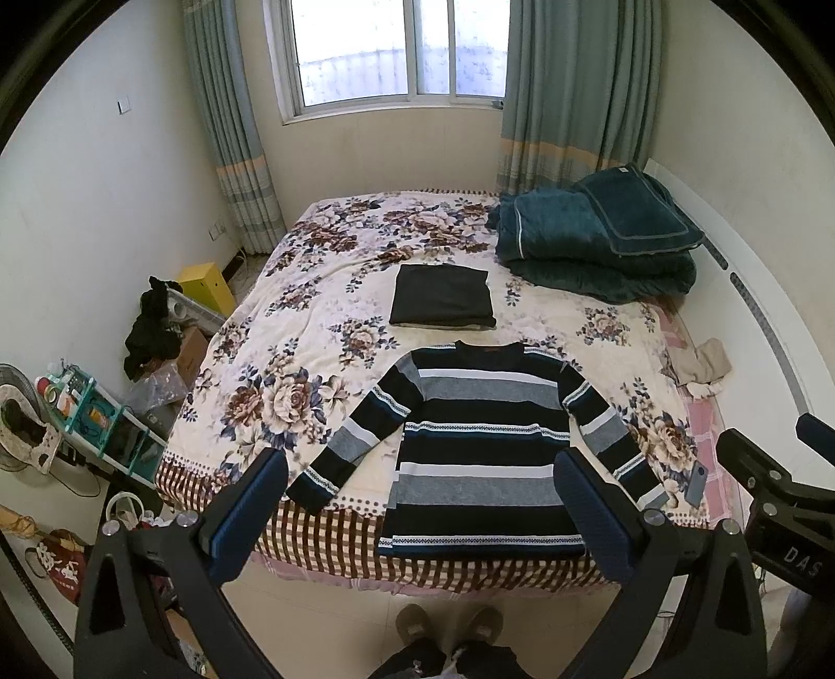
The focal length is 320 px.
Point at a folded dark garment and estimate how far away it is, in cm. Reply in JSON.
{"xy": [442, 302], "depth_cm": 95.3}
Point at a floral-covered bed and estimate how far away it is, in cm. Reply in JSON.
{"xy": [323, 293], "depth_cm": 109.2}
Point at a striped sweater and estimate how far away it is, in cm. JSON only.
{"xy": [486, 443], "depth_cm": 74.3}
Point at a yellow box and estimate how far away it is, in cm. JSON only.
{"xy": [205, 283], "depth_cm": 142.9}
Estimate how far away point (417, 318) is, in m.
0.947
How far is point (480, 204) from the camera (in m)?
1.422
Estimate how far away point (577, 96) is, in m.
1.101
